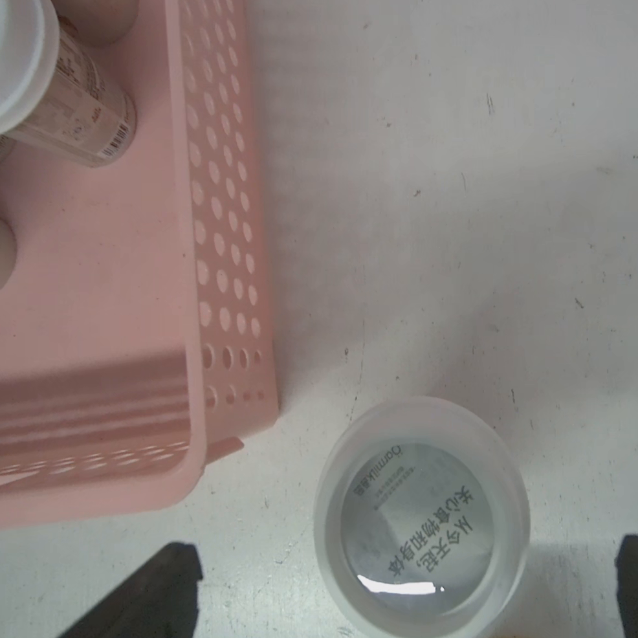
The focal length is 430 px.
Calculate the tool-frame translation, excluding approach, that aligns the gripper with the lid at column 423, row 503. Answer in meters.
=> Right by 0.009 meters and down by 0.024 meters.
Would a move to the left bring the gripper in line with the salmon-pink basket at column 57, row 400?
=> Yep.
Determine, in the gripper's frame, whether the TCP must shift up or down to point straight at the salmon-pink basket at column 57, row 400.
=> Down.
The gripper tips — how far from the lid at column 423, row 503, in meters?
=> 0.043 meters.
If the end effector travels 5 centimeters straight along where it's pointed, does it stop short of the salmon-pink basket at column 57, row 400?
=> Yep.
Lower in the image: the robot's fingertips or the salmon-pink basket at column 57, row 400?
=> The robot's fingertips.
